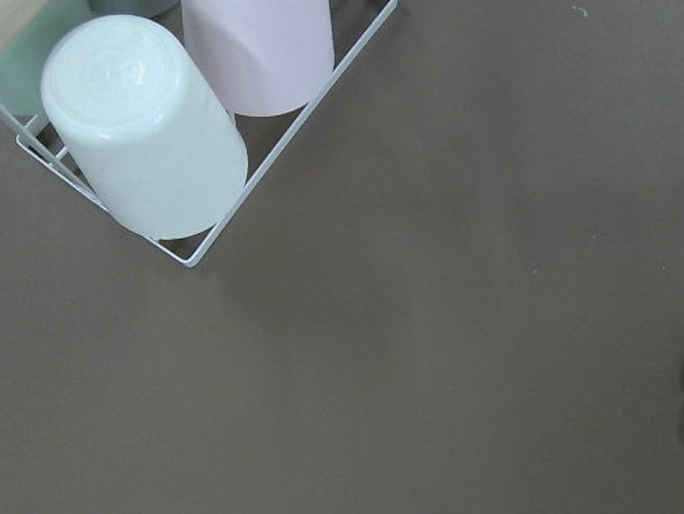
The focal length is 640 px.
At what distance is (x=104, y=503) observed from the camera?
14.24 inches

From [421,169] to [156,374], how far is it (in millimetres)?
207

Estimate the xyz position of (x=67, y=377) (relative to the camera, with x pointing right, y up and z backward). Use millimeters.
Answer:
(-161, -71, -375)

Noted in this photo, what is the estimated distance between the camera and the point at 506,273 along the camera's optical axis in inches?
15.74

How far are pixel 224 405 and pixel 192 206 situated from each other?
0.14 meters

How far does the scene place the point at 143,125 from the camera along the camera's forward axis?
24.0 centimetres

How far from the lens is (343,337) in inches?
15.23

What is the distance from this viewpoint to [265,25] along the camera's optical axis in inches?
10.86

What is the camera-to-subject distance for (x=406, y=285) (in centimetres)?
39.5

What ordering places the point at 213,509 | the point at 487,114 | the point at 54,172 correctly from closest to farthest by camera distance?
1. the point at 213,509
2. the point at 54,172
3. the point at 487,114

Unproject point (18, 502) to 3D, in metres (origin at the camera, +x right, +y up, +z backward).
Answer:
(-0.184, -0.139, -0.360)

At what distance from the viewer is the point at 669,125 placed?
1.396 ft

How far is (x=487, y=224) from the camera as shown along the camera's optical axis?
40.6 cm

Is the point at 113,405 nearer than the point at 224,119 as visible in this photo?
No

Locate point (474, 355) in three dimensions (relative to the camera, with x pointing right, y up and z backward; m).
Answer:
(0.081, -0.061, -0.388)

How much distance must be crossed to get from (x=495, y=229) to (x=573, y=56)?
0.13m

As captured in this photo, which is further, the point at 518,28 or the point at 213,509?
the point at 518,28

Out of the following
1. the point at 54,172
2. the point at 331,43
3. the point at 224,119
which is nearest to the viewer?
the point at 224,119

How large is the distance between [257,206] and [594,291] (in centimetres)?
21.9

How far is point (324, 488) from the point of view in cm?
36.9

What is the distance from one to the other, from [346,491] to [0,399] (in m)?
0.21

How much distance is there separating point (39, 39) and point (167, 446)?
0.739ft
